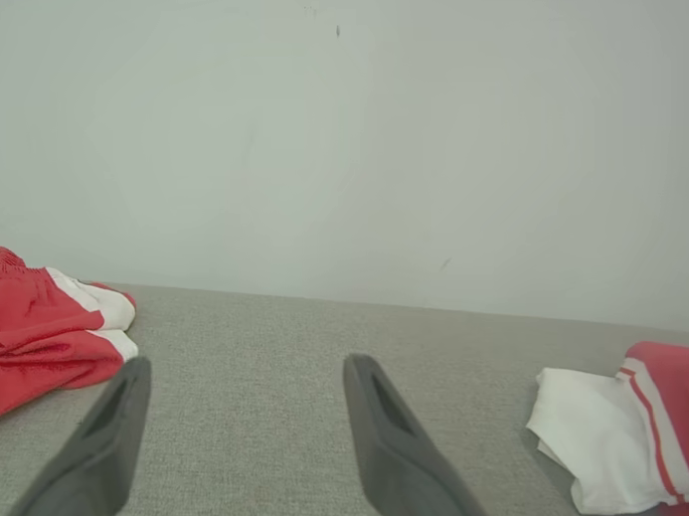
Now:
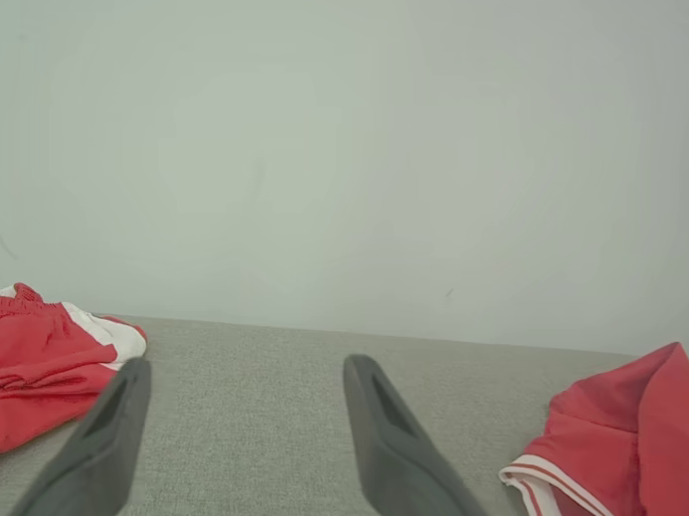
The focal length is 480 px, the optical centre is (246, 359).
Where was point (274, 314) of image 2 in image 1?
[268, 283]
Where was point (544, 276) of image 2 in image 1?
[545, 245]
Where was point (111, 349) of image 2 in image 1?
[98, 316]
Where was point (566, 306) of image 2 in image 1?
[566, 276]
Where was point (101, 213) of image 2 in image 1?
[88, 175]
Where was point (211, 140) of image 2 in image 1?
[202, 97]
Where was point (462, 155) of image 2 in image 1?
[465, 116]
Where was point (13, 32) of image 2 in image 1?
out of view
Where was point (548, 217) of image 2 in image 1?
[551, 183]
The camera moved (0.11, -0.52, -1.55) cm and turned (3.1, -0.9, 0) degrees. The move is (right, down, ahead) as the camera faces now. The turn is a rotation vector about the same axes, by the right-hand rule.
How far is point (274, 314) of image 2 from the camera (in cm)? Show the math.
In image 1: (268, 283)
Lens distortion: small
Without the rotation = (268, 283) rotated by (-3.1, 0.9, 0) degrees = (275, 309)
Disparity in y = 309 - 314 = -5 px, too small to triangulate
Estimated depth: about 64.4 cm
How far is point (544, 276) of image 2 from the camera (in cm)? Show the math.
In image 1: (545, 245)
Lens distortion: small
Without the rotation = (545, 245) rotated by (-3.1, 0.9, 0) degrees = (552, 271)
Disparity in x = 552 - 544 = 8 px, too small to triangulate
Estimated depth: about 62.2 cm
